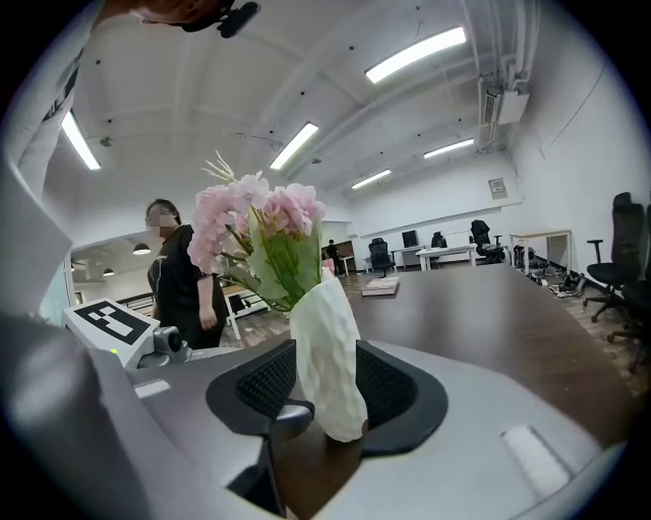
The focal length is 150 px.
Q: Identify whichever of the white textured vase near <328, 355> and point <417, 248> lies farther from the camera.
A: point <417, 248>
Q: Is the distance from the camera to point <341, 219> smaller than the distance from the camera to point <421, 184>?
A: no
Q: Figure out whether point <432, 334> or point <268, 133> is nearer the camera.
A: point <432, 334>
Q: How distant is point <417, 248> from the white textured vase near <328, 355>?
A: around 4.95 m
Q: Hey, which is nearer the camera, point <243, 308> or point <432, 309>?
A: point <432, 309>
